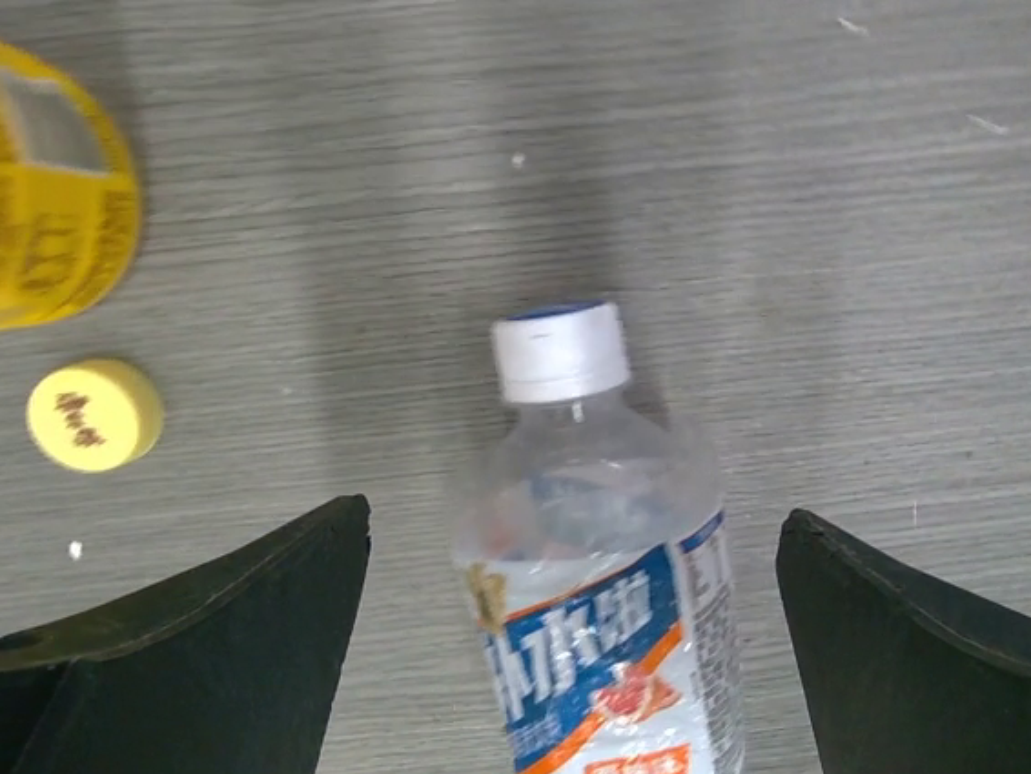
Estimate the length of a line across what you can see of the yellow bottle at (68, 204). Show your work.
True size ≈ 5.6 cm
Endpoints: (68, 77), (68, 315)
Size in pixels = 315 − 77 = 238 px
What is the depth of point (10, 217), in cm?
13.9
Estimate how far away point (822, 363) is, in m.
0.209
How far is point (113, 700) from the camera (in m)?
0.070
